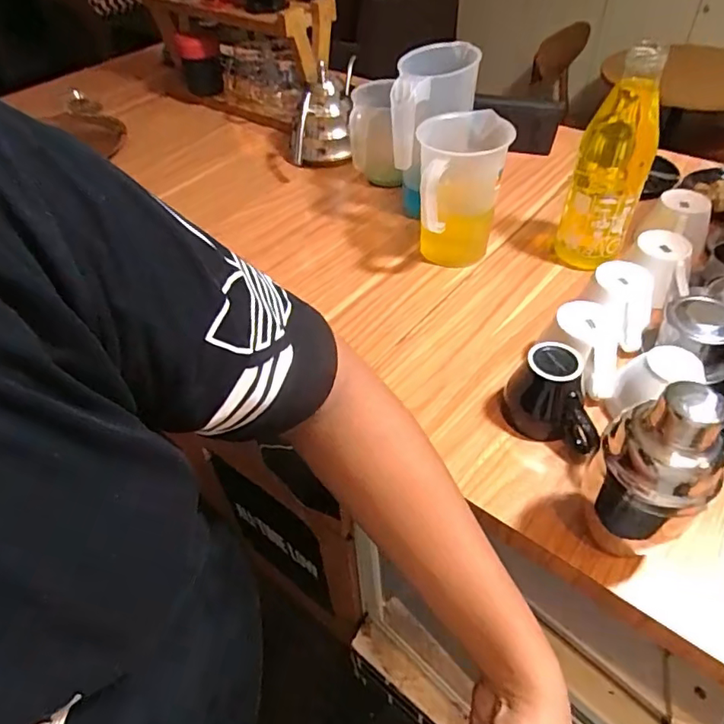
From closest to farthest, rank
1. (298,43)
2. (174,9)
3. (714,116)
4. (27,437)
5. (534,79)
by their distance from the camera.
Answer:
(27,437), (298,43), (174,9), (714,116), (534,79)

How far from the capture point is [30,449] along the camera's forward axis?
0.20 metres

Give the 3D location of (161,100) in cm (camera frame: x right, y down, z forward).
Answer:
(-47.7, -62.1, 126.4)

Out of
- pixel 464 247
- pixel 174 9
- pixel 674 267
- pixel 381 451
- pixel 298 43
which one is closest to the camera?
pixel 381 451

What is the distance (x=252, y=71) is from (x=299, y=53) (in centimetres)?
21.8

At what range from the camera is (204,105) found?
3.975 ft

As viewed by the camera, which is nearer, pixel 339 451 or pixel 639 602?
pixel 339 451

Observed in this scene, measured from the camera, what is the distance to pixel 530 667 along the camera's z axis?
13.51 inches

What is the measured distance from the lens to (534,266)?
0.74 meters

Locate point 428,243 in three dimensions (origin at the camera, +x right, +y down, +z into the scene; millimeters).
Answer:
(98, -175, 800)

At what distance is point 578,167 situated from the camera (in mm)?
711

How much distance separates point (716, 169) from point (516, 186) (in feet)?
0.95

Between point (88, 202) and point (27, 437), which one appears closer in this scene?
point (27, 437)

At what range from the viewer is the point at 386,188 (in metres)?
0.90

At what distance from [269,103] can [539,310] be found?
777 mm

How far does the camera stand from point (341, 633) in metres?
1.23

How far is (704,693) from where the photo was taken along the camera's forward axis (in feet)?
1.77

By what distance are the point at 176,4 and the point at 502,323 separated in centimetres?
99.7

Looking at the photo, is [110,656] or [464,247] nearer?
[110,656]

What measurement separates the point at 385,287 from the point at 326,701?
0.97 metres

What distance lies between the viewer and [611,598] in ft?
1.46

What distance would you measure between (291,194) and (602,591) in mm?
763

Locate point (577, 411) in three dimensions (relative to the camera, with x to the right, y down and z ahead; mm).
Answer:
(203, 47, 515)
